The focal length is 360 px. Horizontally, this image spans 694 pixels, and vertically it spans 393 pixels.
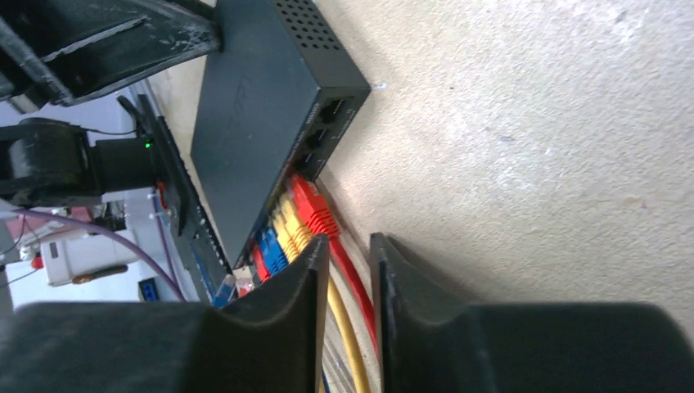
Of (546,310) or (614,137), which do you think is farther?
(614,137)

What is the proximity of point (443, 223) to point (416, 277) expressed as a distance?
35 millimetres

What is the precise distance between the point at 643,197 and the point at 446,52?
6.7cm

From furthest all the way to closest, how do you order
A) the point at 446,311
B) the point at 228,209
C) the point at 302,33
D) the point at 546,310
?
the point at 228,209, the point at 302,33, the point at 446,311, the point at 546,310

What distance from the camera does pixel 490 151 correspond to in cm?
10.5

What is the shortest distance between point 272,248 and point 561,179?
0.490 feet

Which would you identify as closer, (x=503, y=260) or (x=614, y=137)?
(x=614, y=137)

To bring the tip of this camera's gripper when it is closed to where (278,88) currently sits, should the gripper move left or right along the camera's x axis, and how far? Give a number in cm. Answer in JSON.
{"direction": "left", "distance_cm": 2.9}

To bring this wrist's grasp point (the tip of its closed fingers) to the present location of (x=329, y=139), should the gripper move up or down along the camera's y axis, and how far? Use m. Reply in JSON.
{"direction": "up", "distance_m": 0.053}

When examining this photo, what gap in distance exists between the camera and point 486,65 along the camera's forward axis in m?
0.10

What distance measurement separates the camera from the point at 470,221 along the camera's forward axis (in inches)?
4.54

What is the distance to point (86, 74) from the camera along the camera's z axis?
18.1cm

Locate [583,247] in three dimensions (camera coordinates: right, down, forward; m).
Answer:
(0.059, 0.012, 0.090)

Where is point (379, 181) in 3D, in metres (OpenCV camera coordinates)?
(0.010, -0.008, 0.146)

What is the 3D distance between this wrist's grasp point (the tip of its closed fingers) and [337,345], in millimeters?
70

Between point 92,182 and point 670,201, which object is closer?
point 670,201

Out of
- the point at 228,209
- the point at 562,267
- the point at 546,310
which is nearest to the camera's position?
the point at 546,310

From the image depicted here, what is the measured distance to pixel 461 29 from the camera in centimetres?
10.5

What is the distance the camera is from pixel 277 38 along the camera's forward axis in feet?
0.46

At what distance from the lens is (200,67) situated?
0.29 meters

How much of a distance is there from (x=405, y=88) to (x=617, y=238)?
79 millimetres

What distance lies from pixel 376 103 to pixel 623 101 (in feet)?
0.26

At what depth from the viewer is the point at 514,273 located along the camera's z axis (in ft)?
0.35

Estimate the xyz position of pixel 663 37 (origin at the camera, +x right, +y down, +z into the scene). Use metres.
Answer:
(0.063, -0.033, 0.072)

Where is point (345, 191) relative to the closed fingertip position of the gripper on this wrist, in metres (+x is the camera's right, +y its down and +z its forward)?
(-0.002, -0.030, 0.017)

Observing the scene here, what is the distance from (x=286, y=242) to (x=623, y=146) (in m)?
0.14

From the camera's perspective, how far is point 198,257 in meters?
0.39
